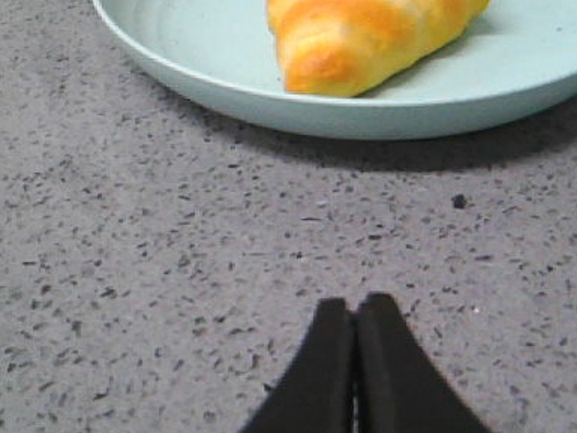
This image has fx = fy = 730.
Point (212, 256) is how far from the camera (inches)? Approx. 7.5 inches.
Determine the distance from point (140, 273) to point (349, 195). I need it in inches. Approx. 2.3 inches.
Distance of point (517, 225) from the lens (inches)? Approx. 7.6 inches.
